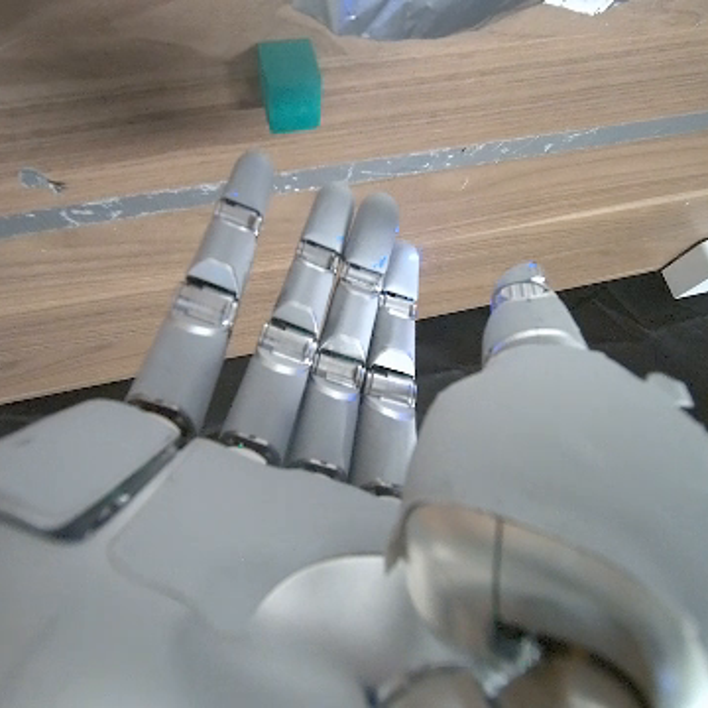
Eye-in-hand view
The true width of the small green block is 27mm.
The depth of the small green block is 200mm.
